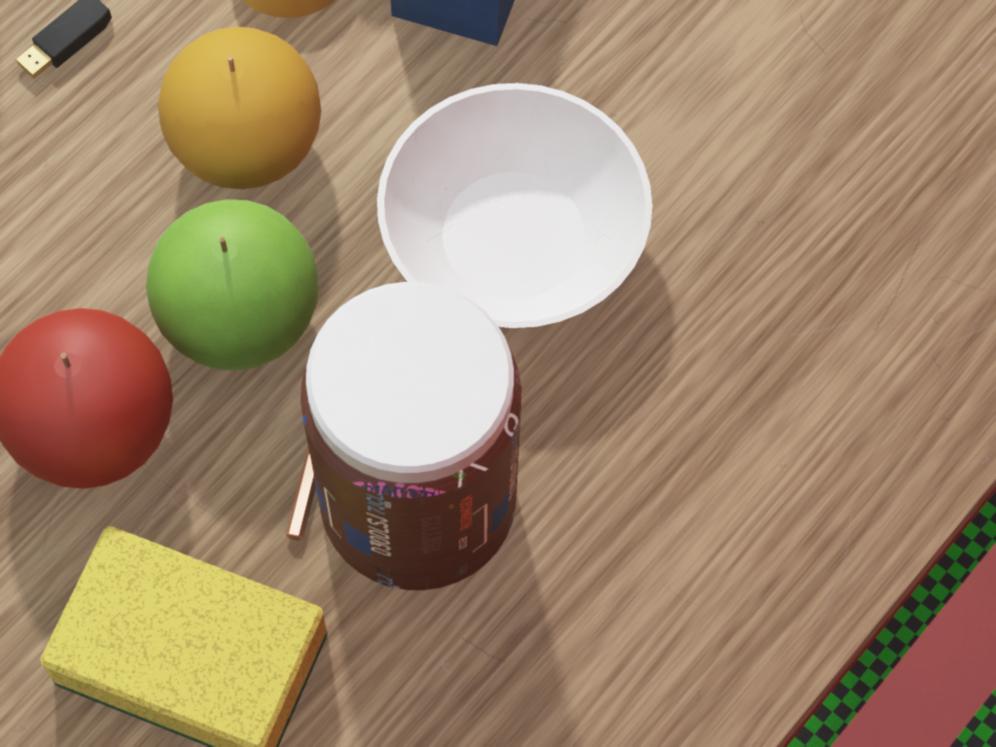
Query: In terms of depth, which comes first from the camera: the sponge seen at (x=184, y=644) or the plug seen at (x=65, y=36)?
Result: The sponge.
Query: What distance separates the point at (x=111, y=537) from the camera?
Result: Approximately 93.0 cm.
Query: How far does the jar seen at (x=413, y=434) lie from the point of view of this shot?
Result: Approximately 83.3 cm.
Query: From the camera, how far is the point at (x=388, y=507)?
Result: Approximately 85.7 cm.
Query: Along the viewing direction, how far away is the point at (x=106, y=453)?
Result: Approximately 92.6 cm.
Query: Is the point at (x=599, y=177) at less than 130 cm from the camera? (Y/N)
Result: Y.
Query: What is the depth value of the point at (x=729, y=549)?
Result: Approximately 96.6 cm.
